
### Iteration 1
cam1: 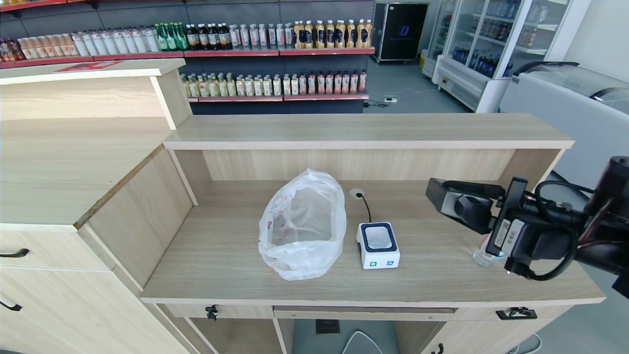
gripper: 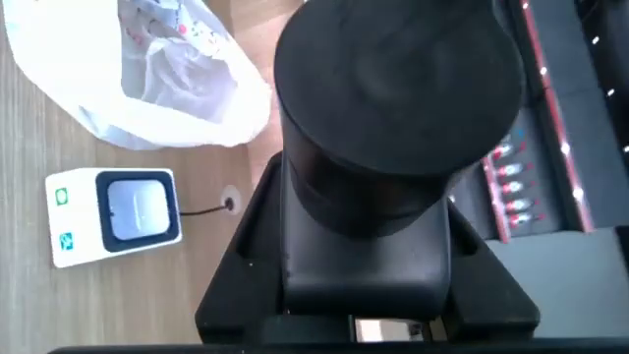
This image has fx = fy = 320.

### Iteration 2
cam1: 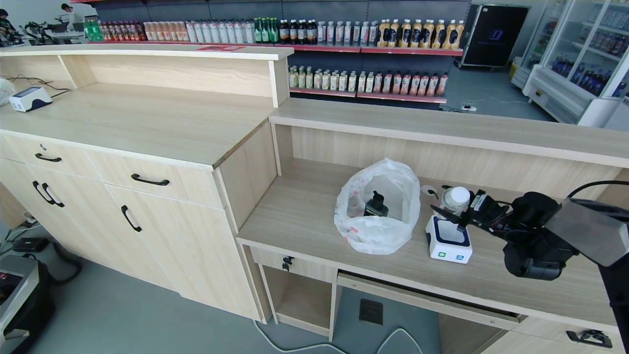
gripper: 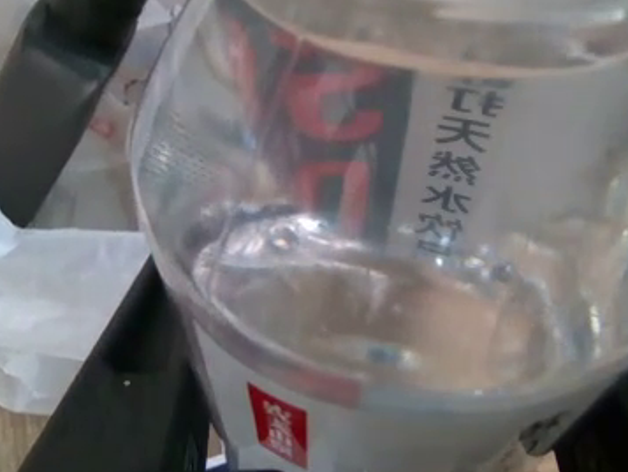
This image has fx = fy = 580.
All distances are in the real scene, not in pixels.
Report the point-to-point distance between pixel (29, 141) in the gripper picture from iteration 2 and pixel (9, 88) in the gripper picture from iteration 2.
About 0.021 m.
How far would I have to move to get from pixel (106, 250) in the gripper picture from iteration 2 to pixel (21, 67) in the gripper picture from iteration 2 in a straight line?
Straight line: 0.093 m.
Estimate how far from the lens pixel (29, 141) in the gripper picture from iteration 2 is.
0.223 m.
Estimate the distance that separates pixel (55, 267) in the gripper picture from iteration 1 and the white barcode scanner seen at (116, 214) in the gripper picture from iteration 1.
Best guess: 0.076 m.
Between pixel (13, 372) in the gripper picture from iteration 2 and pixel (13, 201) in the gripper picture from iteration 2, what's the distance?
About 0.082 m, straight-line.
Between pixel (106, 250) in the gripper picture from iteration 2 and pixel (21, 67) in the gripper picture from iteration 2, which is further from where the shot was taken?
Pixel (21, 67) in the gripper picture from iteration 2 lies farther out.
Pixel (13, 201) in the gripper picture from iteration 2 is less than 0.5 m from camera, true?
Yes.
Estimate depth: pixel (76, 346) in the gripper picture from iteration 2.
Roughly 0.185 m from the viewpoint.
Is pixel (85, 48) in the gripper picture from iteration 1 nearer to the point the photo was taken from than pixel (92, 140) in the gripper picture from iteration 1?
Yes.
